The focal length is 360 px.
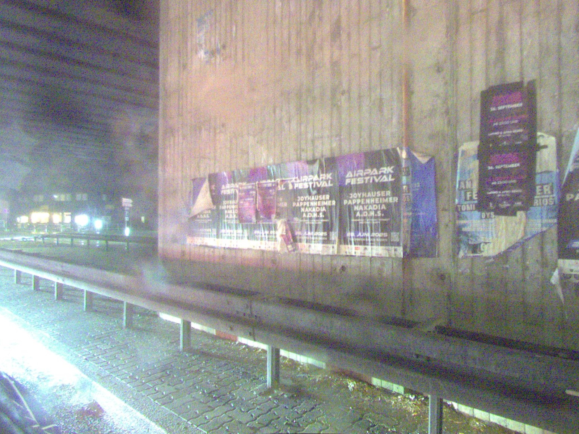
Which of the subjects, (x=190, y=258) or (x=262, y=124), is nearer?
(x=262, y=124)

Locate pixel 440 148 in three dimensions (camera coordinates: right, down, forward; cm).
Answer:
(110, -48, 258)

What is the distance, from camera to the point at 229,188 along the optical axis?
410 centimetres

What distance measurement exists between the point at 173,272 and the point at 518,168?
30.3 feet

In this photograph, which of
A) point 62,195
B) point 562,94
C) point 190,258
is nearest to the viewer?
point 562,94

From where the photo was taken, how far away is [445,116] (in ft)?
8.39

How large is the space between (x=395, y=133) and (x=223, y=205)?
215cm

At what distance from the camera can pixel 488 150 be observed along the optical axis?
2312mm

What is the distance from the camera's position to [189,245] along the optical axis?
15.0ft

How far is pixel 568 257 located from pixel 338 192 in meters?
1.68

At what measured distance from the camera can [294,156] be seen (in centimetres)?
343

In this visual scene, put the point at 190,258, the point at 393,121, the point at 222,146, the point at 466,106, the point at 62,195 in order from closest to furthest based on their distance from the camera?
the point at 466,106
the point at 393,121
the point at 222,146
the point at 190,258
the point at 62,195

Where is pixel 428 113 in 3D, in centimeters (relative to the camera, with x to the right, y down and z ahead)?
(103, -75, 263)

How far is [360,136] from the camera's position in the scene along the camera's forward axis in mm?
2952

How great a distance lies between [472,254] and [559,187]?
64 cm

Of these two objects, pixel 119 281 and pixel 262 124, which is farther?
pixel 119 281

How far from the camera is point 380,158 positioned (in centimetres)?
283

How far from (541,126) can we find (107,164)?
23.7m

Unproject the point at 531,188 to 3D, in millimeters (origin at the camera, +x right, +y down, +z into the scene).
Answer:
(1493, -170, 2161)

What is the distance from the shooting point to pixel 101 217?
191ft

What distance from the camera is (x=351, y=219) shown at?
301 centimetres

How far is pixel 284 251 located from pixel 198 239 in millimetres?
1454

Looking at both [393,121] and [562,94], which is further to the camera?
[393,121]
